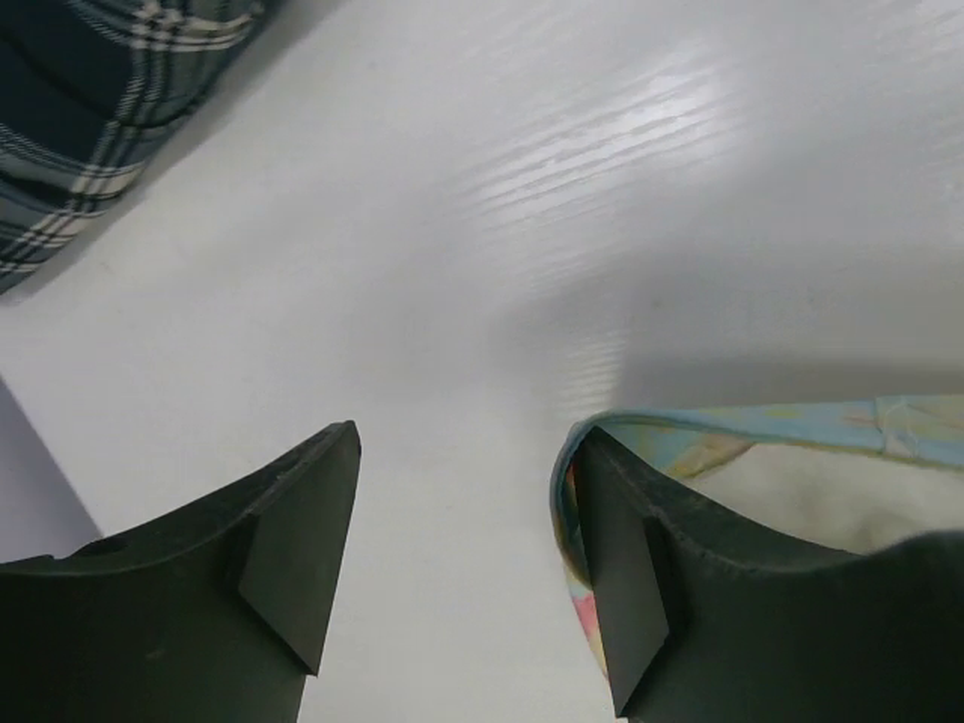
Along the approach direction, how far must the gripper still advance to reach the cloth @ (704, 448)? -> 17 mm.
Tell me whether the jaws would still fall short of the plaid @ (101, 76) once pushed 200 mm along their axis. Write 1 for yes and 0 for no. -> 0
In which direction and by how much should the end effector translate sideways to align with the cloth @ (704, 448)? -> Something like 75 mm to the right.
How should I move, left or right, to get my gripper in line with the plaid @ (101, 76)? -> Pretty sure it's left.
